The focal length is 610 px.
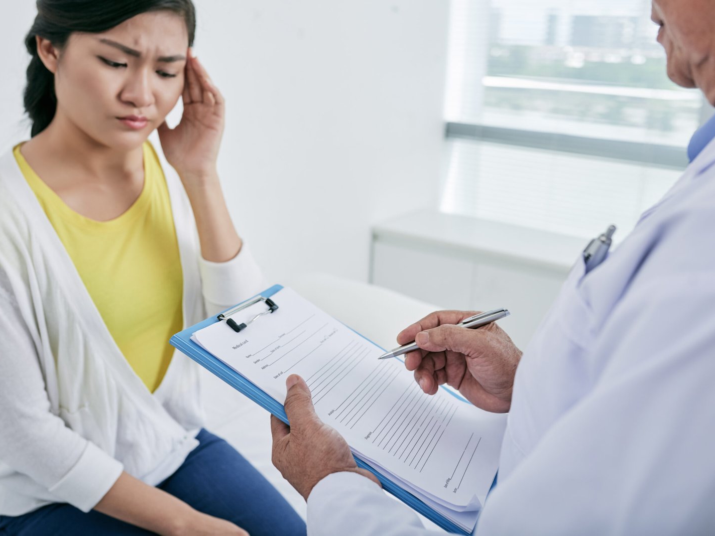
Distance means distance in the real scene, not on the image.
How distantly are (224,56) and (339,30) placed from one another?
579mm

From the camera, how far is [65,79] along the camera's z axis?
987 mm

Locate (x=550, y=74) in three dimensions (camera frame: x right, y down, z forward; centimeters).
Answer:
(84, -85, 266)

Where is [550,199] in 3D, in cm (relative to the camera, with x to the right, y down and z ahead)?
(89, -31, 282)

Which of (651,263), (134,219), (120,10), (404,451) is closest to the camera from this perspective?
(651,263)

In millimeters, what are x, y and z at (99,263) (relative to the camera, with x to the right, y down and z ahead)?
(-449, -7, 1071)

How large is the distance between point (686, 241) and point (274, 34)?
66.6 inches

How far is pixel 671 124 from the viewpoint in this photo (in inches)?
97.5

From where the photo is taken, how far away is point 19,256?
940 mm

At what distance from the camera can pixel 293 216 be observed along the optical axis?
219cm

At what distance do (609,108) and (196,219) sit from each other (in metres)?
2.04

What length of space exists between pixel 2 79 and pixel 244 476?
942mm

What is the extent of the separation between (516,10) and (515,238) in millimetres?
1004

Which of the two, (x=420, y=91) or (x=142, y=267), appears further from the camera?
(x=420, y=91)

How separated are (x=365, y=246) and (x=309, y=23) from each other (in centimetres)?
99

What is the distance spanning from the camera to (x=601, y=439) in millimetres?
444

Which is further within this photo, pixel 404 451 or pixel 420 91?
pixel 420 91

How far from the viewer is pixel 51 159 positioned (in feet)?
3.41

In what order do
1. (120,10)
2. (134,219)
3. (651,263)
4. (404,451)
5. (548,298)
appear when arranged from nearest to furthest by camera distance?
(651,263) < (404,451) < (120,10) < (134,219) < (548,298)

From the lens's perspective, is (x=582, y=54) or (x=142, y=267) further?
(x=582, y=54)

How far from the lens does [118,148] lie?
105 cm

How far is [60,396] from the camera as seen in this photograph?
3.37 feet

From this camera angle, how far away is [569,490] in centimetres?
46
